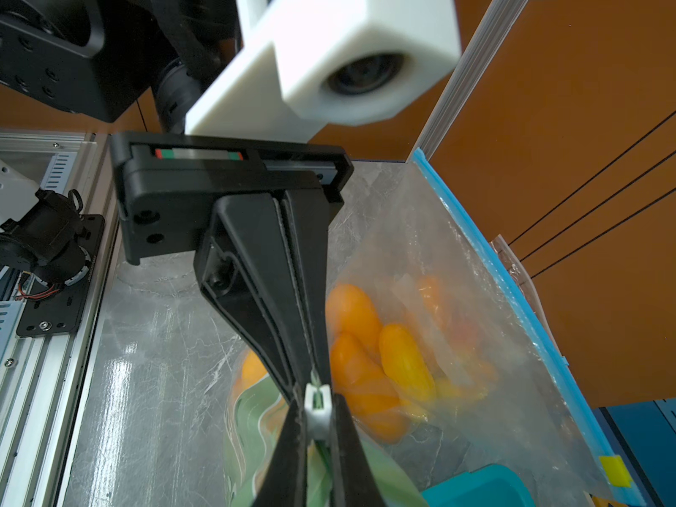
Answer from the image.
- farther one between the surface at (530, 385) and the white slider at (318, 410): surface at (530, 385)
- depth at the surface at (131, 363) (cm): 39
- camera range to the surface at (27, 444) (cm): 32
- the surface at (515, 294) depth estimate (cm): 23
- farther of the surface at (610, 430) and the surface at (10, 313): surface at (610, 430)
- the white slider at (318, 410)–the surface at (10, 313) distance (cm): 55
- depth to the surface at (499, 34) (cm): 58
